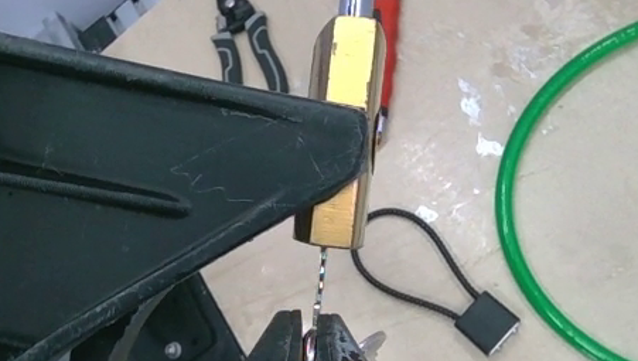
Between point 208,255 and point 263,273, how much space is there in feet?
1.277

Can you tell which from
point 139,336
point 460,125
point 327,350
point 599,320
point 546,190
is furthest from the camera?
point 139,336

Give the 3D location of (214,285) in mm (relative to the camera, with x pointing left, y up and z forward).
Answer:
(88, -88, 510)

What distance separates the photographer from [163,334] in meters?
0.502

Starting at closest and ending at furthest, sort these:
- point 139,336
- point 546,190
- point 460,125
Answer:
point 546,190 < point 460,125 < point 139,336

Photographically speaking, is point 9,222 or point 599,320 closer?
point 9,222

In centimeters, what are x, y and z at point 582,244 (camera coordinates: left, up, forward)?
(-18.1, -4.4, 41.9)

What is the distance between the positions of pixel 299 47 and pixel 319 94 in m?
0.430

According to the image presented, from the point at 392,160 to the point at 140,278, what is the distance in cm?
38.2

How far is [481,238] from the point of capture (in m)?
0.444

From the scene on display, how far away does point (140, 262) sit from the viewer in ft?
0.379

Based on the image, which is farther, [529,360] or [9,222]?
[529,360]

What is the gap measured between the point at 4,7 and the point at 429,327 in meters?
0.510

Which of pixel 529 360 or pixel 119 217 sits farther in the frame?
pixel 529 360

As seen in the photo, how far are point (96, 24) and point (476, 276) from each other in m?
0.476

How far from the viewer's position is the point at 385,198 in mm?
478

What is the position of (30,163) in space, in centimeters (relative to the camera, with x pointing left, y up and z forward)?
(5.4, 0.3, 11.5)

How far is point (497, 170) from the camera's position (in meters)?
0.454

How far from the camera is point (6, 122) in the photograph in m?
0.114

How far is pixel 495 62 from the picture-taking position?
1.564ft

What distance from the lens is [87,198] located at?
0.113 meters

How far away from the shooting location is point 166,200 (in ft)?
0.374

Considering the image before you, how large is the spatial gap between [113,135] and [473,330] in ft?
1.140
